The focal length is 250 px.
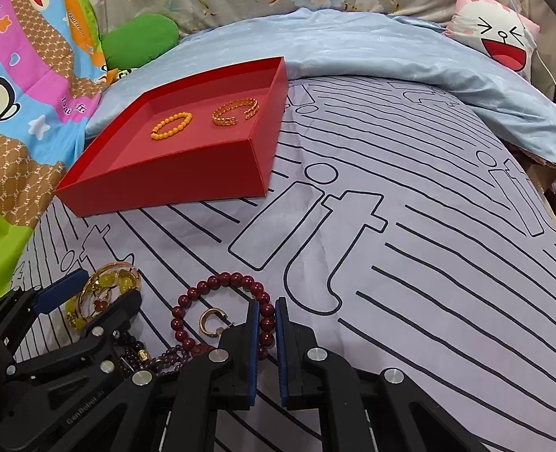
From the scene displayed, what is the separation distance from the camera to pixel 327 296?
0.425 feet

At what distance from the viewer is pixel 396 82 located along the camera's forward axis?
29.8 cm

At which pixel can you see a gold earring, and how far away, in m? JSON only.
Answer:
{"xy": [211, 322], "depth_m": 0.132}

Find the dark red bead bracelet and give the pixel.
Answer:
(223,282)

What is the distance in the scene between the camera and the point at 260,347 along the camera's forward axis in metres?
0.12

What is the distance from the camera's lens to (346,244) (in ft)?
0.48

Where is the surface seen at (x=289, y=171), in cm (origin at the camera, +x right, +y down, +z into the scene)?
(0.9, -4.4, 19.7)

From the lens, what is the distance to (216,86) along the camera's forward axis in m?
0.33

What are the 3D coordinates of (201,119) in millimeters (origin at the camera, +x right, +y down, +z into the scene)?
(-99, -144, 297)

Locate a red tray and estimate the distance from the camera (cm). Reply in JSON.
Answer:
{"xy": [187, 178], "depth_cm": 17.3}

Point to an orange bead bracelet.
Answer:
[171,125]

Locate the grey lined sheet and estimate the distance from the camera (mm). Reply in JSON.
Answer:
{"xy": [406, 258], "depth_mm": 133}

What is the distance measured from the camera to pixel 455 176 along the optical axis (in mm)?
165

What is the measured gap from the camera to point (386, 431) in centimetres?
4.6

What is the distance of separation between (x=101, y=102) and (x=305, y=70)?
509 mm

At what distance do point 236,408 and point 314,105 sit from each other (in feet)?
0.95

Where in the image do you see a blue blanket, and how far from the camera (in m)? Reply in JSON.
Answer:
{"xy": [386, 50], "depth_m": 0.333}

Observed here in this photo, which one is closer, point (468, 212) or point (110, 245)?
point (468, 212)

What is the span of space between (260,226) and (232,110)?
0.20 m

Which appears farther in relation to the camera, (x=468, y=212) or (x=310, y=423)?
(x=468, y=212)

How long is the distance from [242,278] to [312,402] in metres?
0.09

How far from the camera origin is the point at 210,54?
1.510 feet
